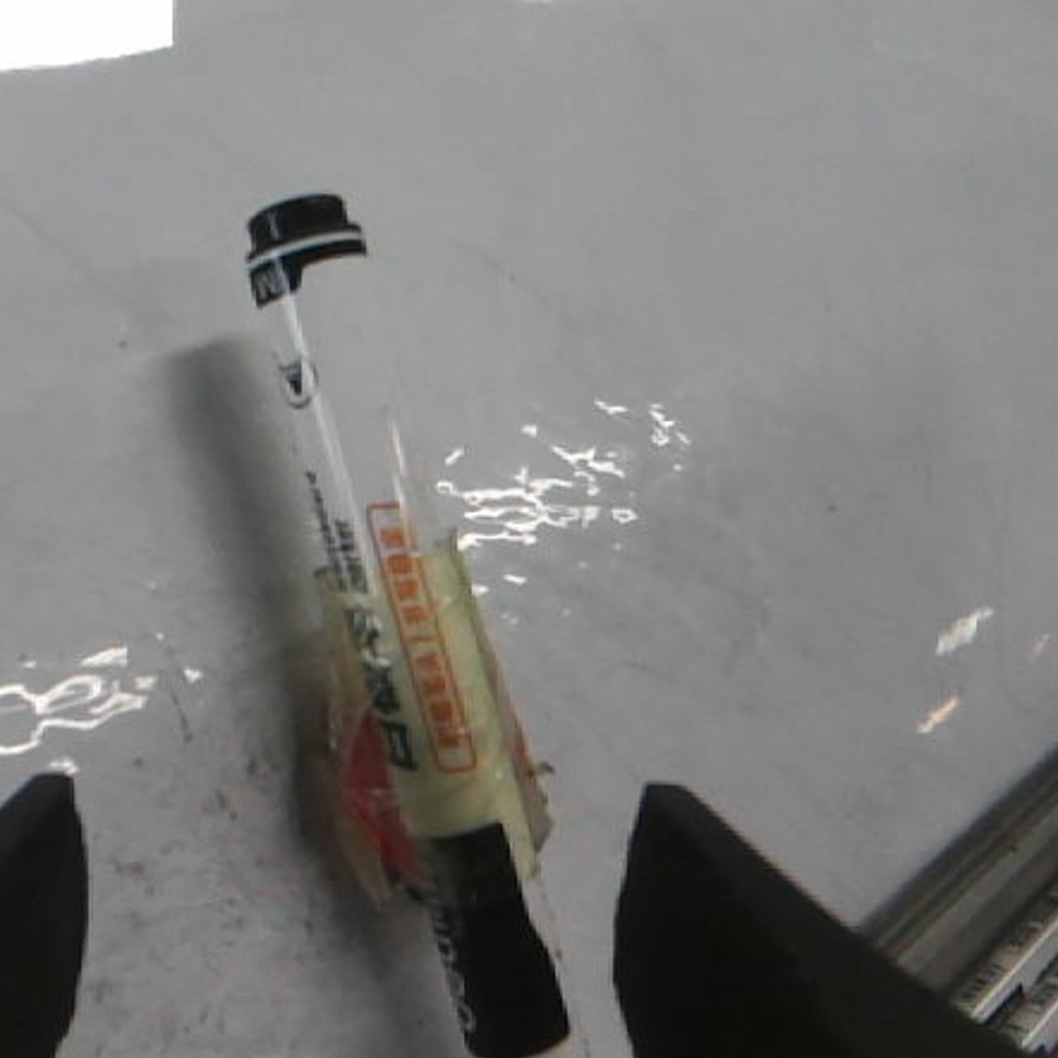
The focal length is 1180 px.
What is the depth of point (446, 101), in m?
0.20
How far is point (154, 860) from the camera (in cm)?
15.2
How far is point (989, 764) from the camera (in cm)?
25.3
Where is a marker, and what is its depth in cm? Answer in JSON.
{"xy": [391, 575], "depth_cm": 14.0}
